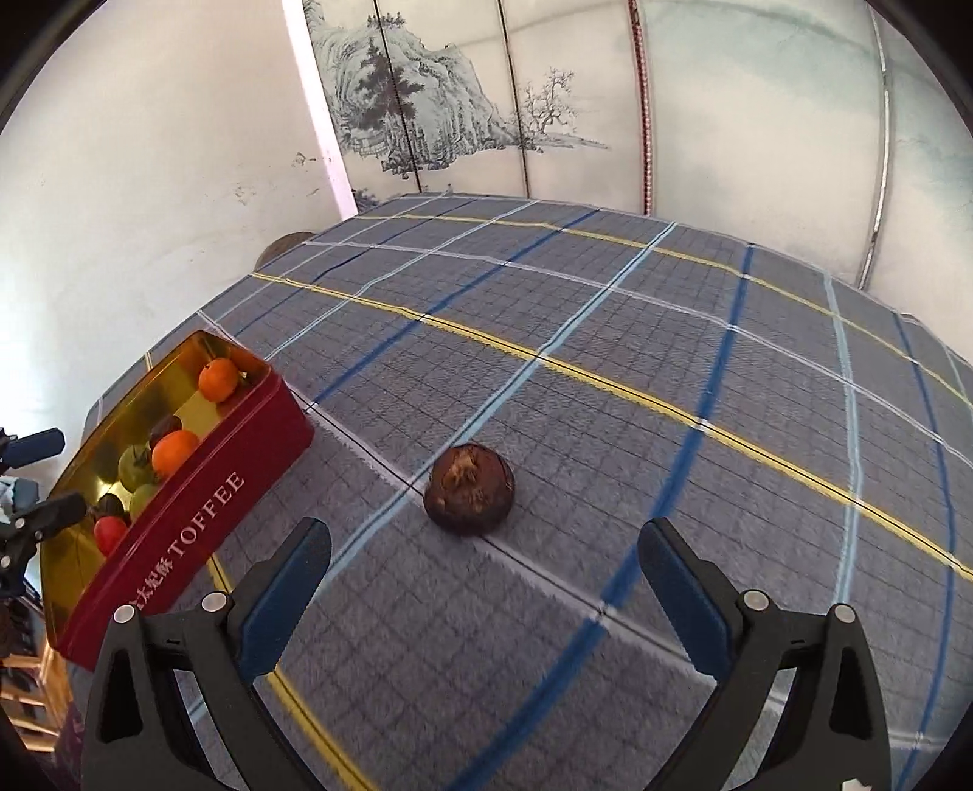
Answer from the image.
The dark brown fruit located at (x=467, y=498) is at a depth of 14 centimetres.
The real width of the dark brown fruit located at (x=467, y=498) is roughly 3 centimetres.
